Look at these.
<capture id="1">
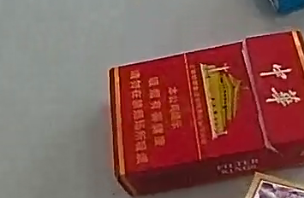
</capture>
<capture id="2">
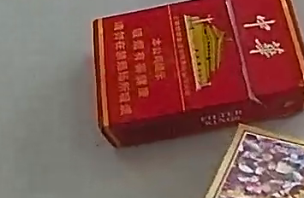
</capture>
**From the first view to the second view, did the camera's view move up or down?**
down

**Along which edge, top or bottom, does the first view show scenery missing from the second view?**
top

